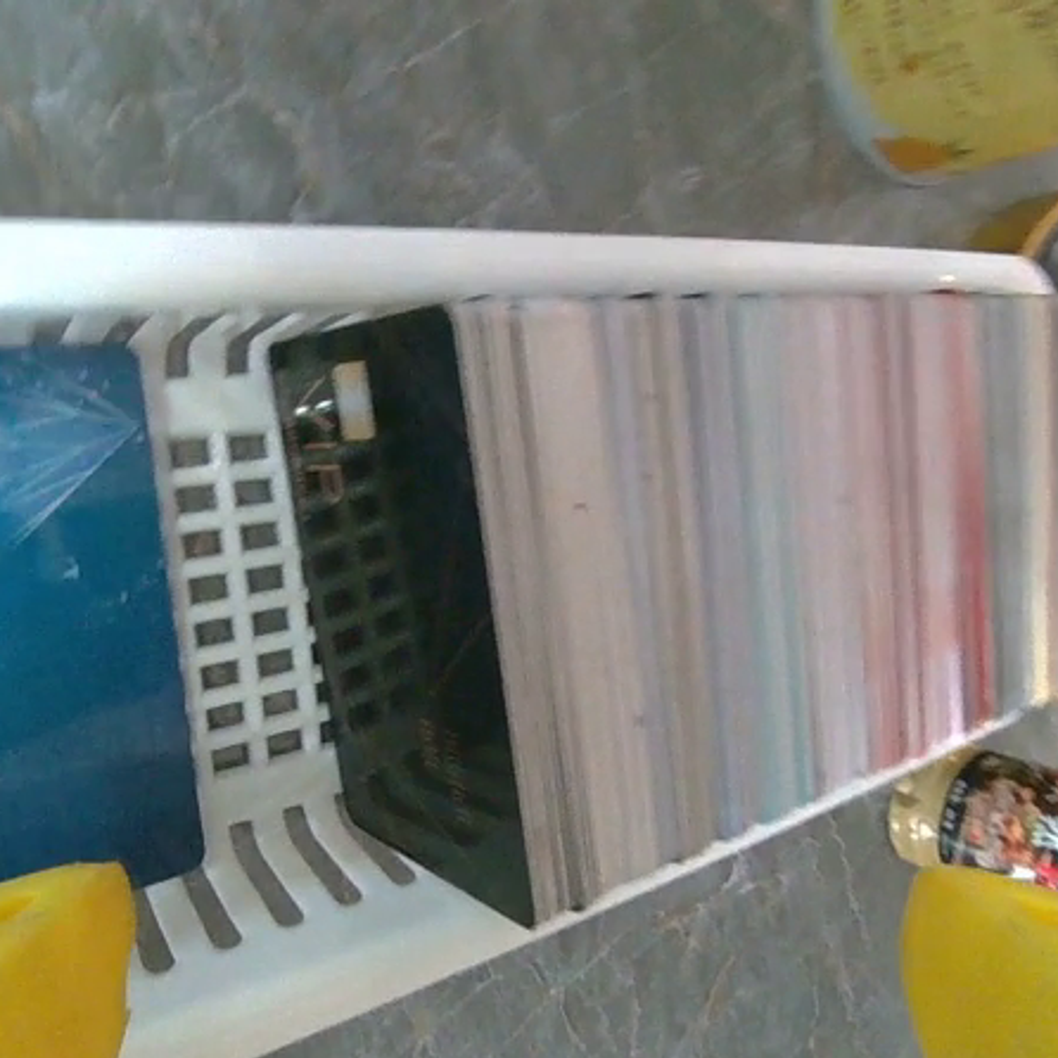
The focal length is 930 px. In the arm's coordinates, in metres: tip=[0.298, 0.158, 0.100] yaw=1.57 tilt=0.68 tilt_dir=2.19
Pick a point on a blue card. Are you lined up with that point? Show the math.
Blue card: at (15, 617)
Spot straight below the gripper: (268, 736)
Gap right in the picture ≈ -0.038 m
Gap up in the picture ≈ 0.024 m
Picture right, in the arm's axes = (cos(yaw), sin(yaw)) = (cos(1.57), sin(1.57)) = (0.001, 1.000)
Picture up, in the arm's axes = (-sin(yaw), cos(yaw)) = (-1.000, 0.001)
Move = gap right * picture right + gap up * picture up = -0.038 * (0.001, 1.000) + 0.024 * (-1.000, 0.001) = (-0.024, -0.038) m
Goal = tip + move = (0.298, 0.158) + (-0.024, -0.038) = (0.274, 0.120) m
Length of the move = sqrt((-0.024)^2 + (-0.038)^2) = 0.045 m
Lined up (within 0.02 m)? 0.045 >= 0.02, so no
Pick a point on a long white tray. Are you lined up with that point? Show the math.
Long white tray: at (466, 245)
Spot straight below the gripper: (268, 736)
Gap right in the picture ≈ 0.017 m
Gap up in the picture ≈ 0.076 m
Picture right, in the arm's axes = (cos(yaw), sin(yaw)) = (cos(1.57), sin(1.57)) = (0.001, 1.000)
Picture up, in the arm's axes = (-sin(yaw), cos(yaw)) = (-1.000, 0.001)
Move = gap right * picture right + gap up * picture up = 0.017 * (0.001, 1.000) + 0.076 * (-1.000, 0.001) = (-0.076, 0.017) m
Goal = tip + move = (0.298, 0.158) + (-0.076, 0.017) = (0.222, 0.175) m
Length of the move = sqrt((-0.076)^2 + 0.017^2) = 0.078 m
Lined up (within 0.02 m)? 0.078 >= 0.02, so no
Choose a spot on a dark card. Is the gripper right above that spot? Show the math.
Dark card: at (418, 644)
Spot straight below the gripper: (268, 736)
Gap right in the picture ≈ 0.011 m
Gap up in the picture ≈ 0.020 m
Picture right, in the arm's axes = (cos(yaw), sin(yaw)) = (cos(1.57), sin(1.57)) = (0.001, 1.000)
Picture up, in the arm's axes = (-sin(yaw), cos(yaw)) = (-1.000, 0.001)
Move = gap right * picture right + gap up * picture up = 0.011 * (0.001, 1.000) + 0.020 * (-1.000, 0.001) = (-0.020, 0.011) m
Goal = tip + move = (0.298, 0.158) + (-0.020, 0.011) = (0.278, 0.169) m
Length of the move = sqrt((-0.020)^2 + 0.011^2) = 0.023 m
Lined up (within 0.02 m)? 0.023 >= 0.02, so no
